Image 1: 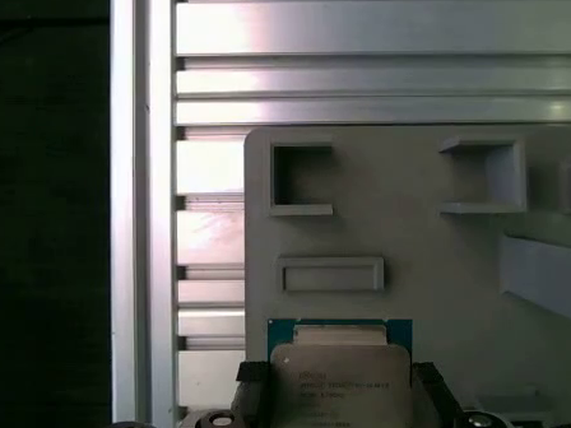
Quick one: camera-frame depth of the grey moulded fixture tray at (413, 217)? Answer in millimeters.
279 millimetres
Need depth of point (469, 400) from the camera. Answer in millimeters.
280 millimetres
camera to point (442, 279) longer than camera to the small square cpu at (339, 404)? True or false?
true
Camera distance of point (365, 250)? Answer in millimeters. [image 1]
281 millimetres
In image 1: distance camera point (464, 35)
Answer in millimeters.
280 millimetres
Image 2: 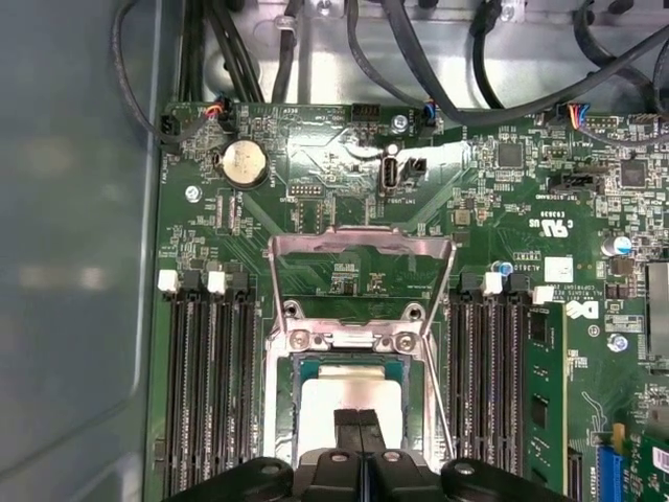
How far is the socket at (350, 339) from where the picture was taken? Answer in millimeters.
181 millimetres
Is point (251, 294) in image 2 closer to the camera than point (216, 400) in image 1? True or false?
true
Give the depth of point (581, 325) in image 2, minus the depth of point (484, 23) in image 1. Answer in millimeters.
-92 millimetres
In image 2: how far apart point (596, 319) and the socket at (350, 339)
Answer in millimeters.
113 millimetres
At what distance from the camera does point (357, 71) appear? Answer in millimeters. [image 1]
284 millimetres
